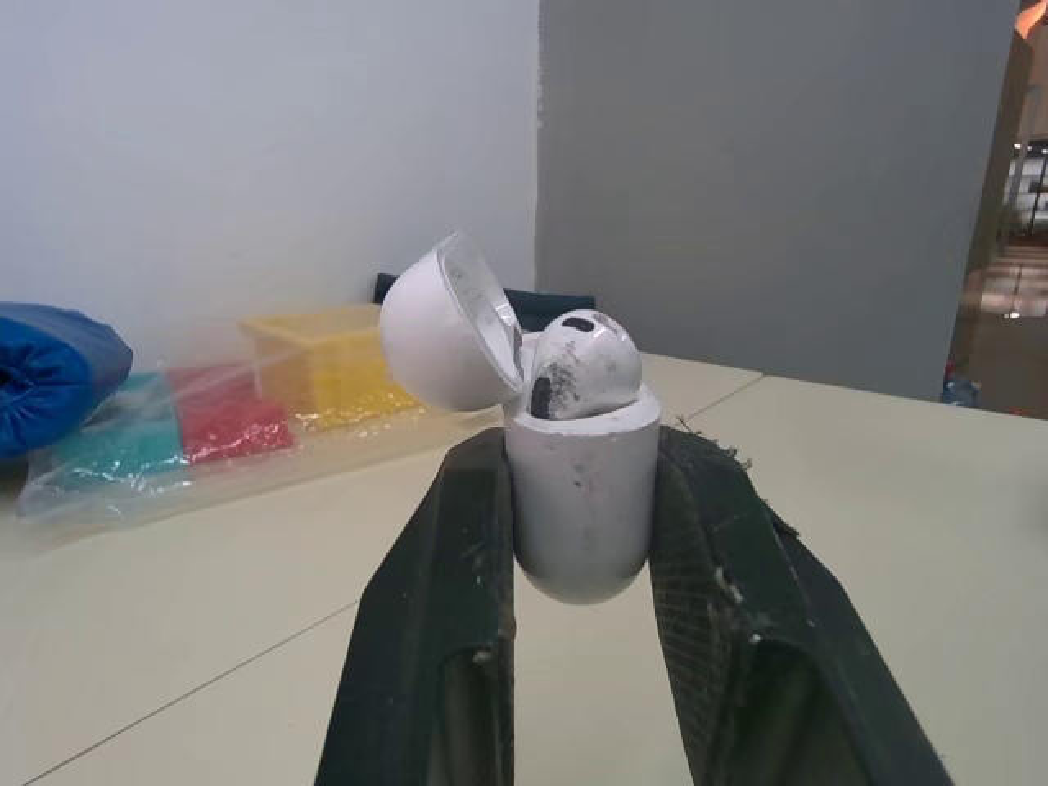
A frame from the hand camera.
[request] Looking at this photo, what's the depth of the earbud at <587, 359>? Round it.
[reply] 8 cm
